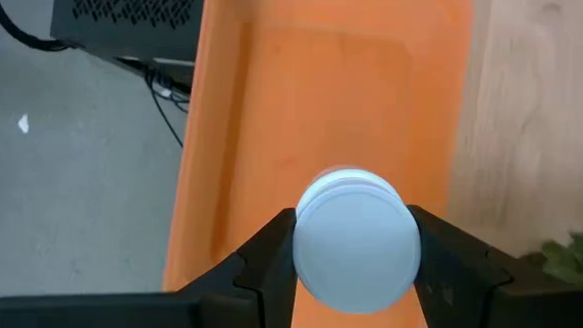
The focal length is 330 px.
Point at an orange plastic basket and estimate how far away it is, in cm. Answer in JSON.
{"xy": [332, 49], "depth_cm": 21.8}
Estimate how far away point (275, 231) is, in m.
0.086
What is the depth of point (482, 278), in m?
0.061
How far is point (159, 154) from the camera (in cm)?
103.0
